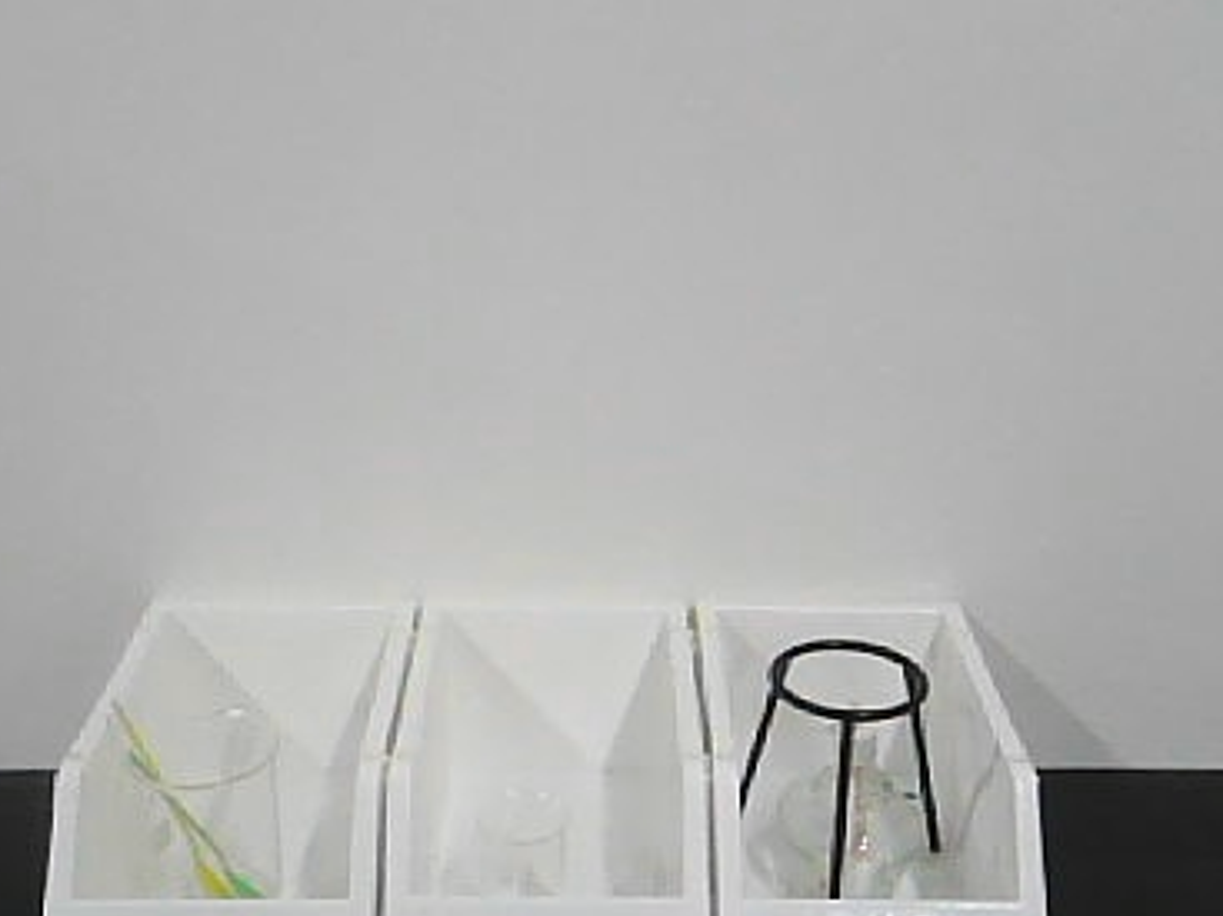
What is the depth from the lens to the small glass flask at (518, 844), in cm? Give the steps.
Edge pixels: (468, 844), (568, 844)
True size ≈ 5.7 cm
Size in pixels = 568 - 468 = 100 px
Focal length ≈ 1640 px
Depth = focal length · true size / size in pixels = 1640 · 5.7 / 100 = 93.5 cm
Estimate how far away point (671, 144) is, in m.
0.849
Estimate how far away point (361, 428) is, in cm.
91.2
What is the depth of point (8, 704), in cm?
98.9
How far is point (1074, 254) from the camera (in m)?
0.875
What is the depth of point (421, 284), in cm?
88.1
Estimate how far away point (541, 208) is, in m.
0.864
